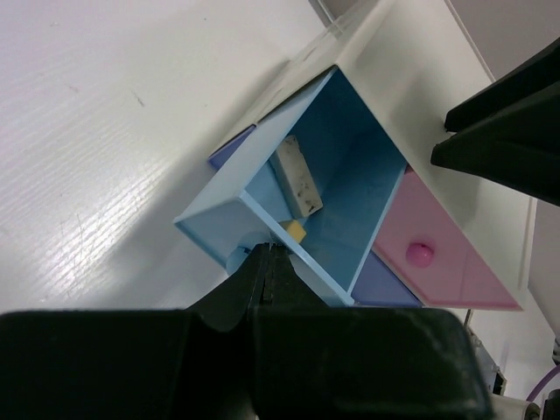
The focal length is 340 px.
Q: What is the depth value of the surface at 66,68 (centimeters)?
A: approximately 24.3 centimeters
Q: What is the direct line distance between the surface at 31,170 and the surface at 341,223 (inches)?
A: approximately 7.9 inches
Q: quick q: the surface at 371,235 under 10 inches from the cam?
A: yes
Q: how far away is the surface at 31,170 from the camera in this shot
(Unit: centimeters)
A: approximately 22.0 centimeters
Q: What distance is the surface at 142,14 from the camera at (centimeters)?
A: approximately 28.6 centimeters
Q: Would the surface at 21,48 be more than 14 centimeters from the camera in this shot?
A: yes
